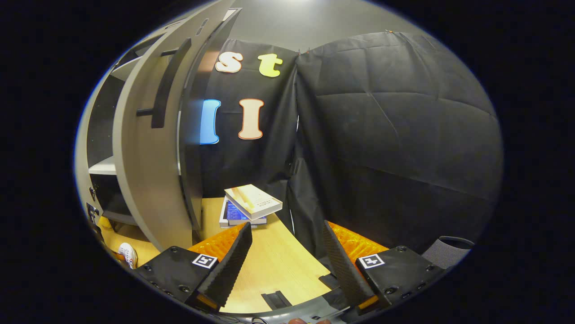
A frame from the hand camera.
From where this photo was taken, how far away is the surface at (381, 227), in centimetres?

51.2 centimetres

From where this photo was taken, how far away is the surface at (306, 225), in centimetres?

97.2 centimetres

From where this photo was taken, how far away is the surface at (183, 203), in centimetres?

30.1 centimetres

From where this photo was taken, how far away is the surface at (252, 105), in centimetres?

85.6 centimetres

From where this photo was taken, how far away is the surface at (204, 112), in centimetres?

66.5 centimetres

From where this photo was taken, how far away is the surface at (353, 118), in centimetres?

60.3 centimetres

